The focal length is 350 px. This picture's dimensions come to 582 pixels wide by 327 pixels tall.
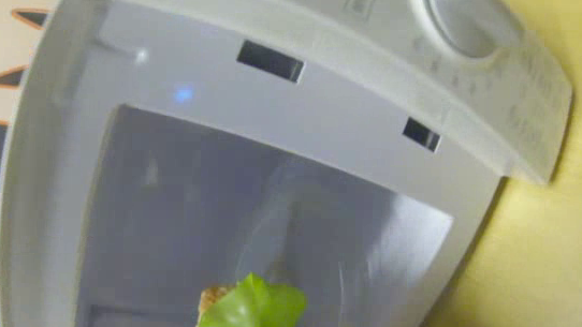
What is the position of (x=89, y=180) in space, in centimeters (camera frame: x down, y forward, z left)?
(0.3, 10.2, 6.7)

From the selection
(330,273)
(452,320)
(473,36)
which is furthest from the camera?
(330,273)

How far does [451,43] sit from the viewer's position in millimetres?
115

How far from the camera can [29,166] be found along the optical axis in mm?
92

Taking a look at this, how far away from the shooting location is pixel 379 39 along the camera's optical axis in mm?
106

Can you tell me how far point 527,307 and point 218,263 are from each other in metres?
0.338

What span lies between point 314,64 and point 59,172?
97mm

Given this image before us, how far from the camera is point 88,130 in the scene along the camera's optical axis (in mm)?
98

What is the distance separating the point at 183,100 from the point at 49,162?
0.050 m

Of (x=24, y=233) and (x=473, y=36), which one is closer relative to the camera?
(x=24, y=233)

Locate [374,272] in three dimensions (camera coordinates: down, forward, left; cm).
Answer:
(8.2, 22.3, -6.0)

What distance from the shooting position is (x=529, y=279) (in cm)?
17.3

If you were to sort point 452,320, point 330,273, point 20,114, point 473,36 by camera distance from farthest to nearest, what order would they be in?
point 330,273 > point 452,320 > point 473,36 > point 20,114

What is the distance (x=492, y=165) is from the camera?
0.177 meters

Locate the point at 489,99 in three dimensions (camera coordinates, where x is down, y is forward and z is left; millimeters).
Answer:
(-40, 138, -90)

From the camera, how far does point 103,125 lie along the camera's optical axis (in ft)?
0.329

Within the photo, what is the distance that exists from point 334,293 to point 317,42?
210 millimetres

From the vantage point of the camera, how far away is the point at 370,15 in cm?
10.3

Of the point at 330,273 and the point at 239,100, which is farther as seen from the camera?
the point at 330,273

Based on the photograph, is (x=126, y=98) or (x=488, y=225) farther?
(x=488, y=225)

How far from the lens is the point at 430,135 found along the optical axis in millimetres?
154

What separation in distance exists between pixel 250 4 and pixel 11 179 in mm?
99

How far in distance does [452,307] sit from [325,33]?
0.220m
